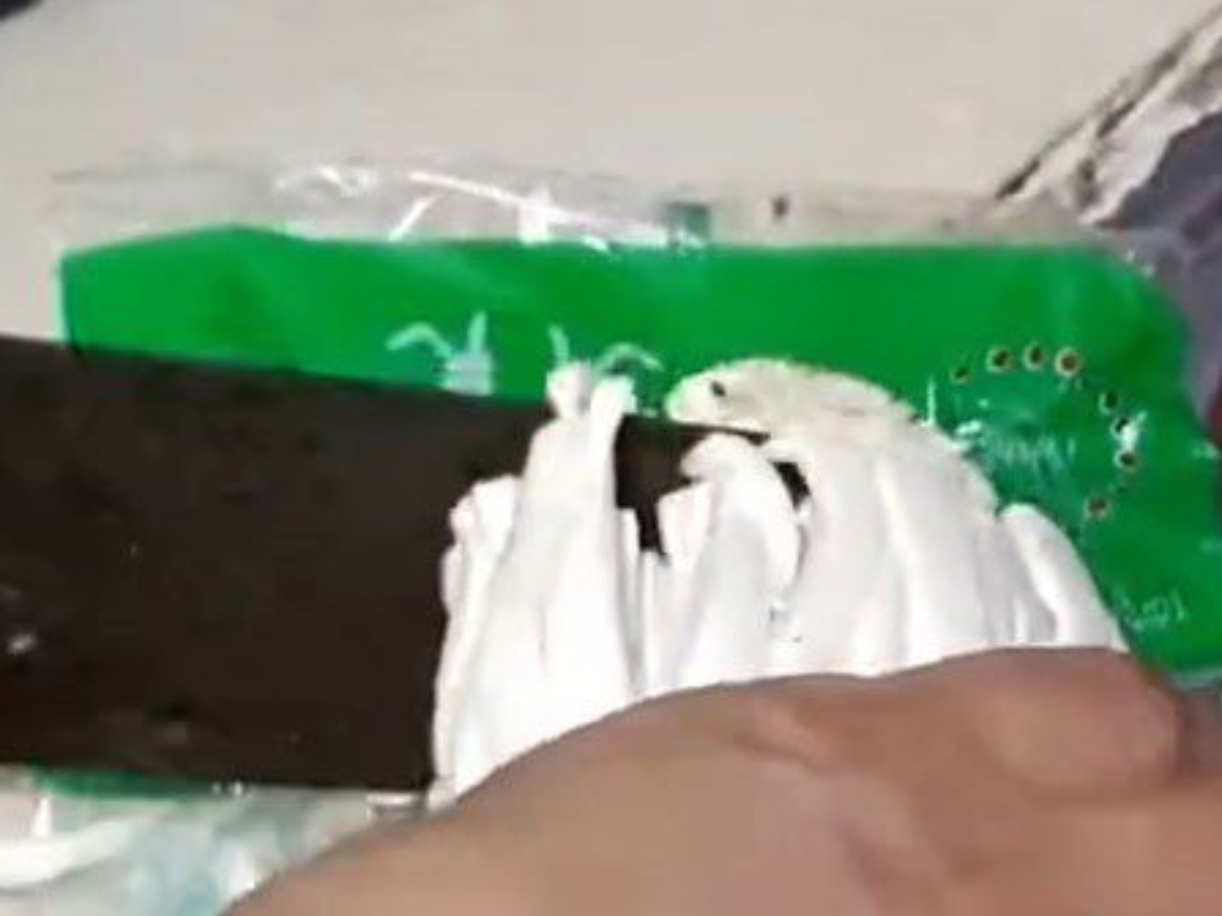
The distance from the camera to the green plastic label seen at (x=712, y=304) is 59 cm.
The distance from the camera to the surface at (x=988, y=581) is 54 cm.
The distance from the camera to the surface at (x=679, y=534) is 54 cm.
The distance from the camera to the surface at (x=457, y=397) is 56 cm.
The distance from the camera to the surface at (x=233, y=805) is 55 cm.
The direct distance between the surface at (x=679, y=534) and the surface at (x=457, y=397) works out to 4 cm.
